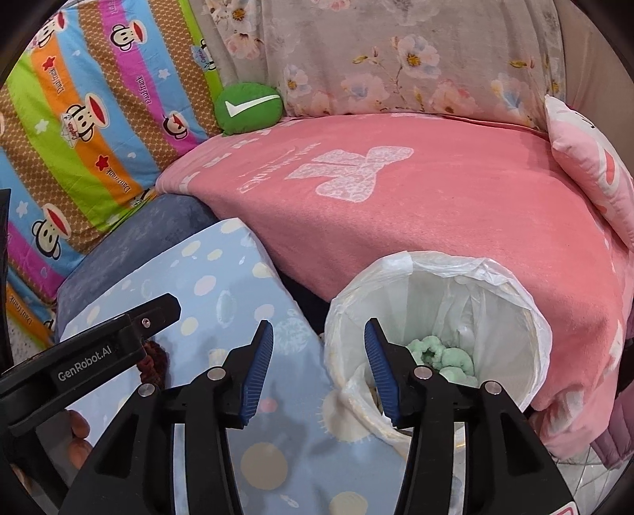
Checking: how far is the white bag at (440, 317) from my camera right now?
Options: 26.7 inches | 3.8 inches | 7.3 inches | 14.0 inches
14.0 inches
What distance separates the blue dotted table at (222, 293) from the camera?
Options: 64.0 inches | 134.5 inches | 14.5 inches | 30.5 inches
14.5 inches
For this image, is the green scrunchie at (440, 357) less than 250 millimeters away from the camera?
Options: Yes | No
No
